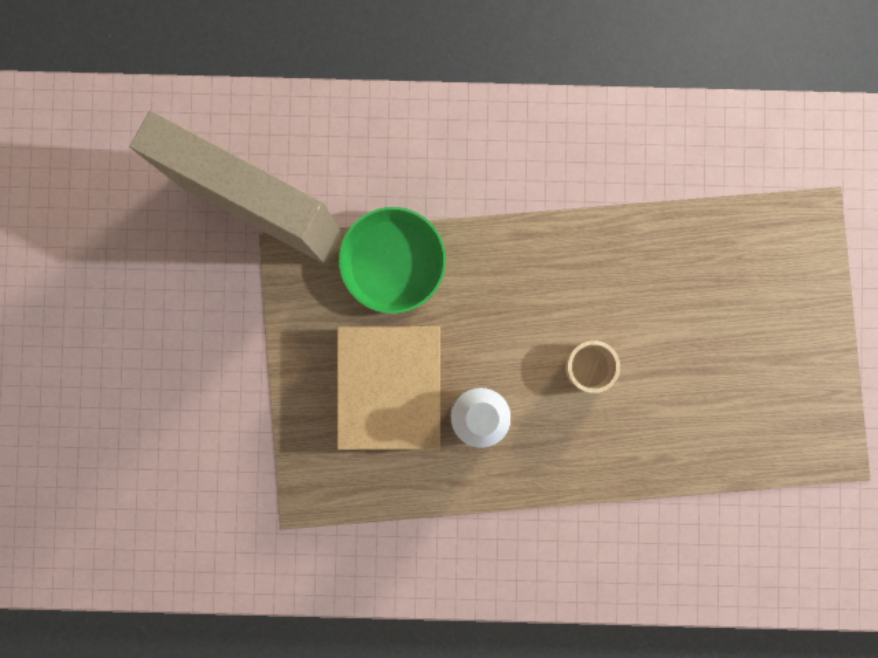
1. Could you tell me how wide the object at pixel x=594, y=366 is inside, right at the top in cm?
4
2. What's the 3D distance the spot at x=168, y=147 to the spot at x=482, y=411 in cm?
36
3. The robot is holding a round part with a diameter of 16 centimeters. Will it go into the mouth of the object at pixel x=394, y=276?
No
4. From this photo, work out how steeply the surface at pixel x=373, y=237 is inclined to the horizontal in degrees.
1
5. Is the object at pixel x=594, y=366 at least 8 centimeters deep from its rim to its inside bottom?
No
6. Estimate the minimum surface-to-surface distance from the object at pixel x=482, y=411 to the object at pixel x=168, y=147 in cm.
19
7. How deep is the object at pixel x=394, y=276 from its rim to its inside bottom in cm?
3
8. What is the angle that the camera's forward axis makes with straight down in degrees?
3
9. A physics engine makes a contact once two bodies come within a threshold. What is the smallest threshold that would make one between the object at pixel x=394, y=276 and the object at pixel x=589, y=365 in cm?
15
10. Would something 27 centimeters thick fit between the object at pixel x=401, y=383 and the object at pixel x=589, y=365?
No
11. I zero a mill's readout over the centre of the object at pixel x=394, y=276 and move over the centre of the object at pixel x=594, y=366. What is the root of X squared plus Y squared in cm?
22
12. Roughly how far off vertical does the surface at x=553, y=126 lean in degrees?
90
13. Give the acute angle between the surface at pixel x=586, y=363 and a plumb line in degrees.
90
